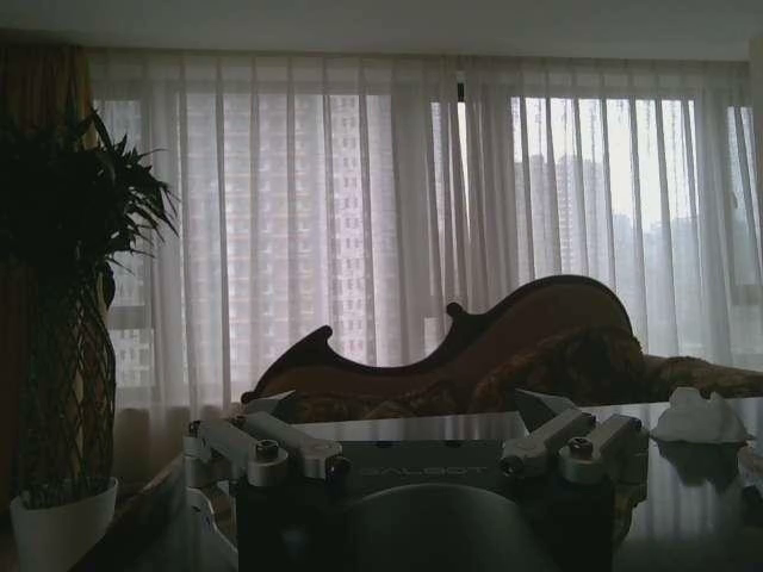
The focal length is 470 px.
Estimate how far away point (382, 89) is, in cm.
257.7
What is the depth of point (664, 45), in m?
2.41
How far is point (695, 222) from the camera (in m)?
2.76
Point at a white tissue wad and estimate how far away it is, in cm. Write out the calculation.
Position in the image: (693, 420)
Edges: (699, 443), (703, 398)
Span in the image = sqrt((703 - 699)**2 + (443 - 398)**2) = 45 px
True span ~ 5.4 cm
Distance from the camera = focal length * true span / span in the image = 470 * 5.4 / 45 = 56.4 cm
